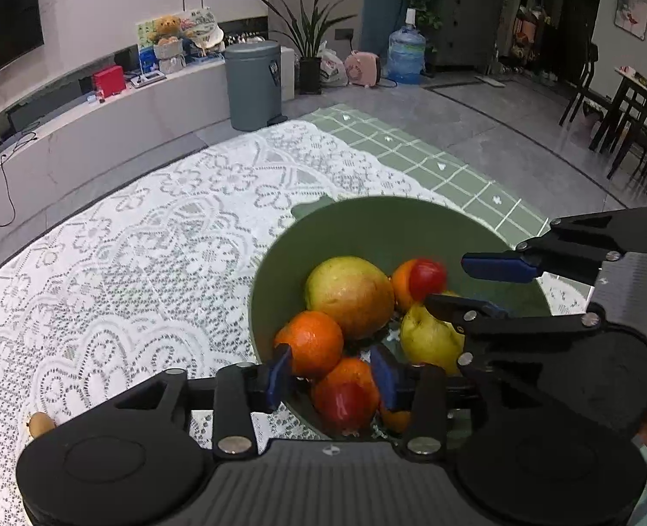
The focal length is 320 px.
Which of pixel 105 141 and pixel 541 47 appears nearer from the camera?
pixel 105 141

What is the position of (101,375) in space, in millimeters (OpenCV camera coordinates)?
(-191, 94, 216)

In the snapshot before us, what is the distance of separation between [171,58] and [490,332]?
1.632m

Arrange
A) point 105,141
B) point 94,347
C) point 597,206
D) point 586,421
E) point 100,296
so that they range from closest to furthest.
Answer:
point 586,421
point 94,347
point 100,296
point 105,141
point 597,206

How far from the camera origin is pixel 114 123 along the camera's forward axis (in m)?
1.068

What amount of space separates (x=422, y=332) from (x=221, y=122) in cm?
154.8

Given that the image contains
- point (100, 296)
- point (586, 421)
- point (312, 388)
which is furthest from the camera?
point (100, 296)

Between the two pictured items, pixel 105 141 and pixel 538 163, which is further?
pixel 538 163

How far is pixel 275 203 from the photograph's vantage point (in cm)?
36.4

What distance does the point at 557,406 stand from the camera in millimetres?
60

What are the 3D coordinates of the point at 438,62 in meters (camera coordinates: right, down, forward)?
(0.918, -1.636, 2.127)

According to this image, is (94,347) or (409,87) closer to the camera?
(94,347)

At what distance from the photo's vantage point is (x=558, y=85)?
328.6 centimetres

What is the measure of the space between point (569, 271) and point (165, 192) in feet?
1.389

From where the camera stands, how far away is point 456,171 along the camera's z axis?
43.0cm

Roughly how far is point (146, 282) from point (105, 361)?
9.0 cm

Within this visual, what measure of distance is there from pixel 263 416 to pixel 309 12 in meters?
1.952

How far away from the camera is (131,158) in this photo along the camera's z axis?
1228mm

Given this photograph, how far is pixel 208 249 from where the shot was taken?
312mm

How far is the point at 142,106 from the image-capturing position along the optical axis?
1116mm

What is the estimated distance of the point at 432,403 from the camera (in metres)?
0.076

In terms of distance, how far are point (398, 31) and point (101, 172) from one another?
79.93 inches

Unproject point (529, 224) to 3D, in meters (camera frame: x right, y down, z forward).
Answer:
(0.272, -0.053, 0.362)
